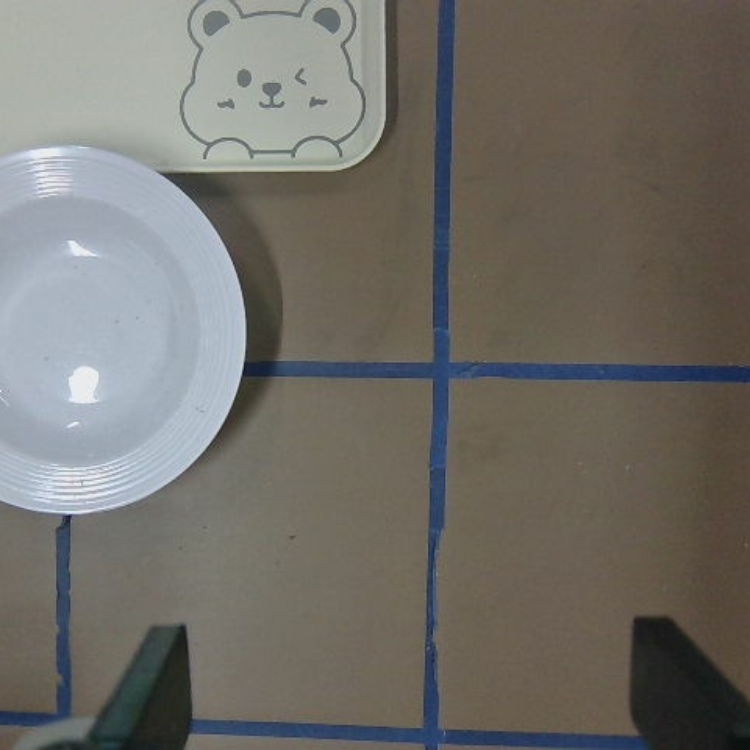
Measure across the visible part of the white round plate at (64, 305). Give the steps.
Real size ~ 22.2 cm
Edge pixels: (65, 147), (65, 513)
Size in the image = 513 - 147 = 366 px
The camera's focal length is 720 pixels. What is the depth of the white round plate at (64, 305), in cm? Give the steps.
Depth = focal length * real size / size in the image = 720 * 22.2 / 366 = 43.7 cm
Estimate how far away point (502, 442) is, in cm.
46.1
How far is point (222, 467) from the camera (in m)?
0.47
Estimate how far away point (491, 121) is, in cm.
44.9
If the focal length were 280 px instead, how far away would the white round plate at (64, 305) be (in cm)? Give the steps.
Depth = focal length * real size / size in the image = 280 * 22.2 / 366 = 17.0 cm
